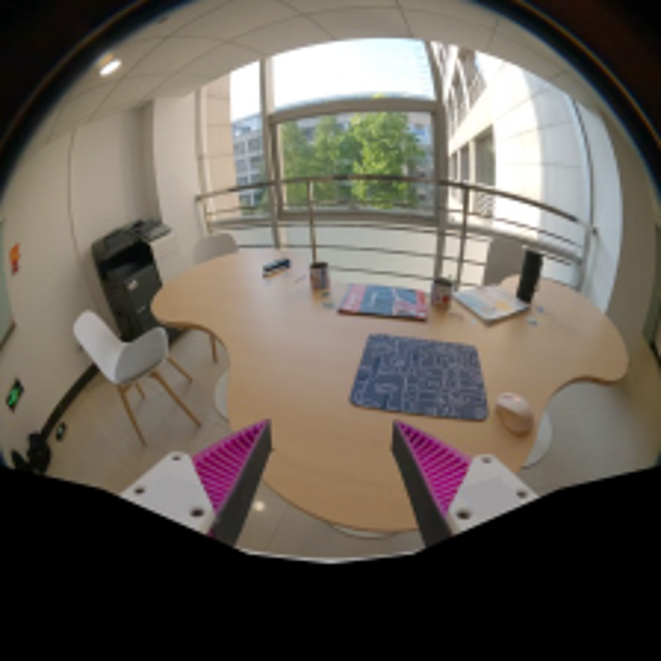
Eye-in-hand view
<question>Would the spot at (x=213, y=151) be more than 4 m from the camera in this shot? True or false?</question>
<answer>false</answer>
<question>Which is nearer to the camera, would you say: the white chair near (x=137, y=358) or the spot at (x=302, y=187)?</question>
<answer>the white chair near (x=137, y=358)</answer>
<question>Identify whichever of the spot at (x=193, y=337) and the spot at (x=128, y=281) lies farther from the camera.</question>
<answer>the spot at (x=193, y=337)</answer>
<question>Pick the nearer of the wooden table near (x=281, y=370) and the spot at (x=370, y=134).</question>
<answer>the wooden table near (x=281, y=370)</answer>
